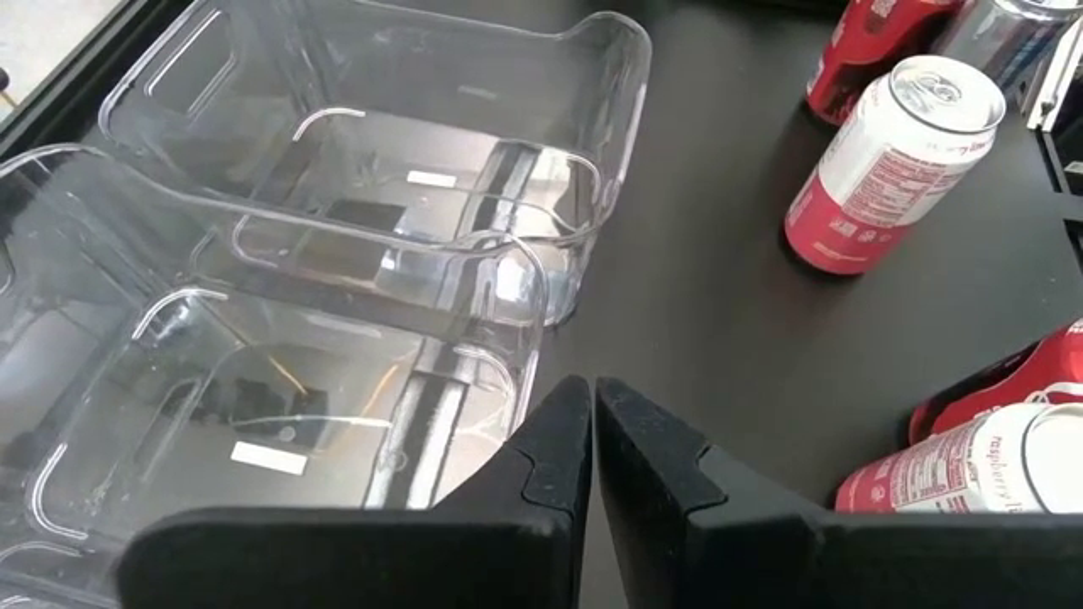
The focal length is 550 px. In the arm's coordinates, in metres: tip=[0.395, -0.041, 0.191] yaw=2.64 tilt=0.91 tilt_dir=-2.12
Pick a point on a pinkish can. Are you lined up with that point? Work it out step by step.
Pinkish can: pixel (999, 466)
Going straight down, the gripper lands at: (546, 552)
Gap right in the image ≈ 0.150 m
Gap up in the image ≈ 0.011 m
Image right, in the arm's axes = (cos(yaw), sin(yaw)) = (cos(2.64), sin(2.64)) = (-0.877, 0.481)
Image up, in the arm's axes = (-sin(yaw), cos(yaw)) = (-0.481, -0.877)
Move = gap right × image right + gap up × image up = 0.150 × (-0.877, 0.481) + 0.011 × (-0.481, -0.877) = (-0.137, 0.063) m
New position = tip + move = (0.395, -0.041) + (-0.137, 0.063) = (0.258, 0.022) m
Length of the move = √((-0.137)² + 0.063²) = 0.151 m
Lined up (within 0.02 m)? 0.151 ≥ 0.02, so no
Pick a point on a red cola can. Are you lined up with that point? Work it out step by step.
Red cola can: pixel (889, 27)
Going straight down, the gripper lands at: (546, 552)
Gap right in the image ≈ 0.224 m
Gap up in the image ≈ 0.307 m
Image right, in the arm's axes = (cos(yaw), sin(yaw)) = (cos(2.64), sin(2.64)) = (-0.877, 0.481)
Image up, in the arm's axes = (-sin(yaw), cos(yaw)) = (-0.481, -0.877)
Move = gap right × image right + gap up × image up = 0.224 × (-0.877, 0.481) + 0.307 × (-0.481, -0.877) = (-0.344, -0.161) m
New position = tip + move = (0.395, -0.041) + (-0.344, -0.161) = (0.051, -0.202) m
Length of the move = √((-0.344)² + (-0.161)²) = 0.380 m
Lined up (within 0.02 m)? 0.380 ≥ 0.02, so no
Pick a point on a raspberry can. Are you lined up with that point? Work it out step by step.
Raspberry can: pixel (916, 136)
Going straight down, the gripper lands at: (546, 552)
Gap right in the image ≈ 0.174 m
Gap up in the image ≈ 0.169 m
Image right, in the arm's axes = (cos(yaw), sin(yaw)) = (cos(2.64), sin(2.64)) = (-0.877, 0.481)
Image up, in the arm's axes = (-sin(yaw), cos(yaw)) = (-0.481, -0.877)
Move = gap right × image right + gap up × image up = 0.174 × (-0.877, 0.481) + 0.169 × (-0.481, -0.877) = (-0.234, -0.065) m
New position = tip + move = (0.395, -0.041) + (-0.234, -0.065) = (0.161, -0.106) m
Length of the move = √((-0.234)² + (-0.065)²) = 0.243 m
Lined up (within 0.02 m)? 0.243 ≥ 0.02, so no
